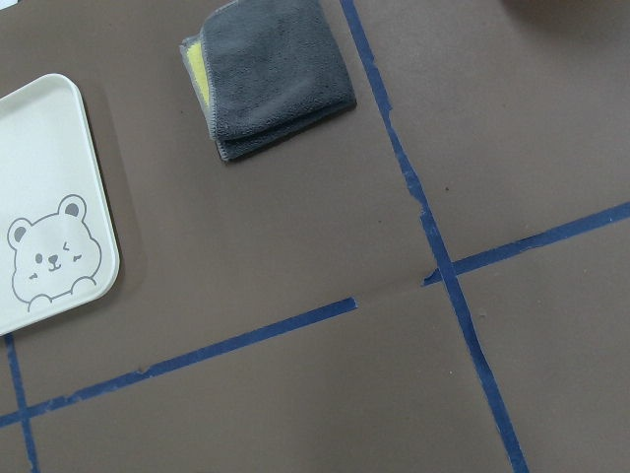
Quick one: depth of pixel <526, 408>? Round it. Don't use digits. thirty-one centimetres
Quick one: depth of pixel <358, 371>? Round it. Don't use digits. thirty-four centimetres
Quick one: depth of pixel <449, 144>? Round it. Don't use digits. thirty-four centimetres
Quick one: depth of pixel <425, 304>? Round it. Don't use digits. thirty-four centimetres
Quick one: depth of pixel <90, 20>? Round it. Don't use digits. forty-four centimetres
